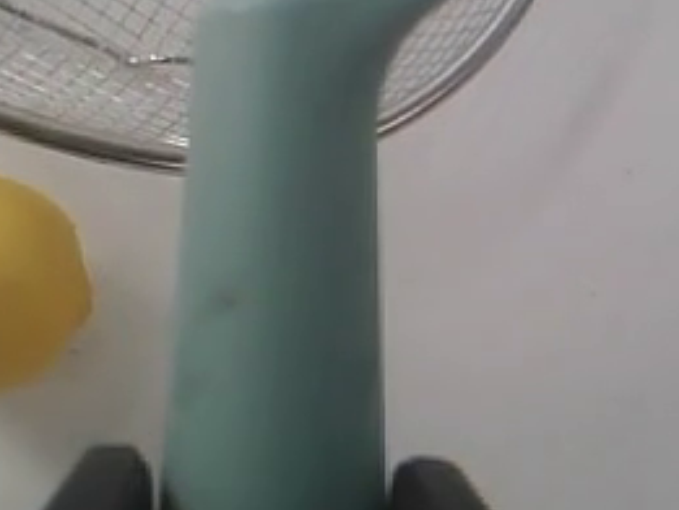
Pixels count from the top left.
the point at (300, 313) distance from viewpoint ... 10.5 cm
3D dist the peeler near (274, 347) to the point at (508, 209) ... 29.0 cm
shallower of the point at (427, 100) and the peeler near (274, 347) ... The peeler near (274, 347)
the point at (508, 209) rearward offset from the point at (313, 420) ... 28.5 cm
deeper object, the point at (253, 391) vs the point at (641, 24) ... The point at (641, 24)
